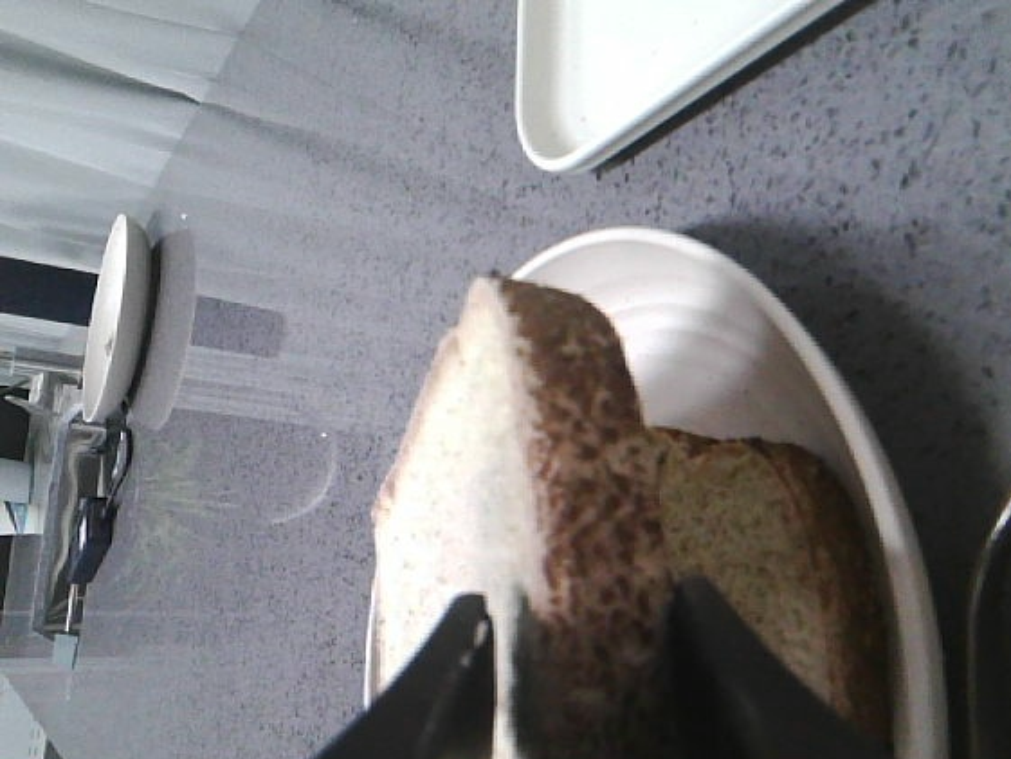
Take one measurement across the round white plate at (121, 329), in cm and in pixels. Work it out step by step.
True size ~ 19.8 cm
Edge pixels: (99, 421), (136, 222)
Size in the image = sqrt((136 - 99)**2 + (421 - 222)**2) = 202 px
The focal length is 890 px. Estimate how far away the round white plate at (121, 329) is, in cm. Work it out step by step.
Depth = focal length * true size / size in the image = 890 * 19.8 / 202 = 87.2 cm
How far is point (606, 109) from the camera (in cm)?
25.5
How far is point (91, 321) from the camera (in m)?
1.075
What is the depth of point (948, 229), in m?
0.161
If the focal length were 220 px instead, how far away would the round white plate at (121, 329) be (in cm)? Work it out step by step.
Depth = focal length * true size / size in the image = 220 * 19.8 / 202 = 21.6 cm
